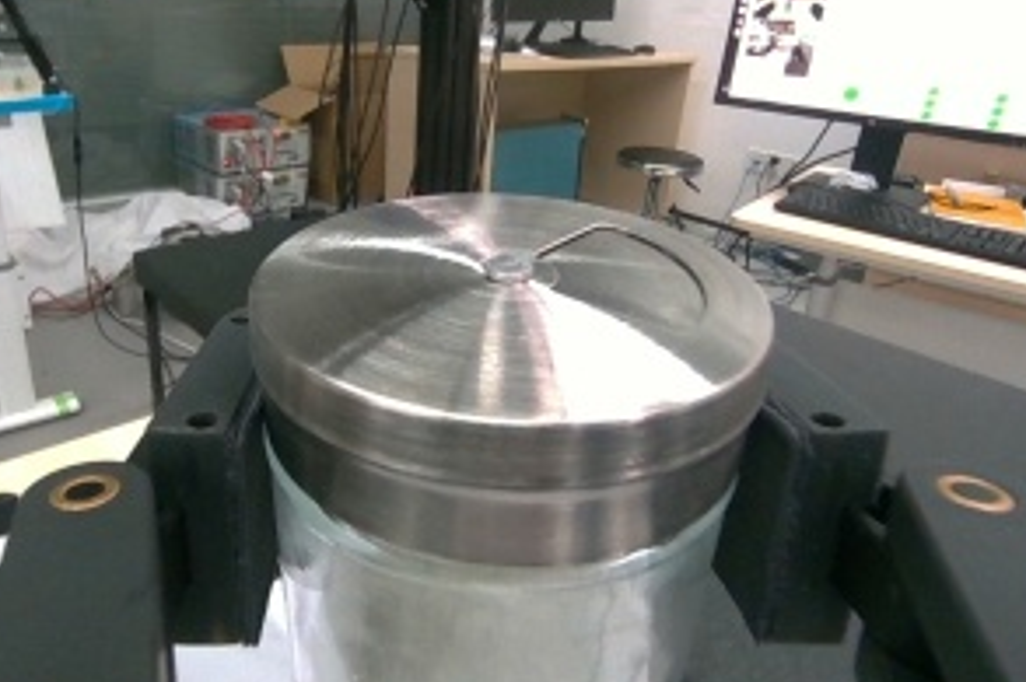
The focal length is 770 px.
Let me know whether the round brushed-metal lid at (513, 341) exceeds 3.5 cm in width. yes
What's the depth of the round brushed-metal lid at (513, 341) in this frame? 73 mm
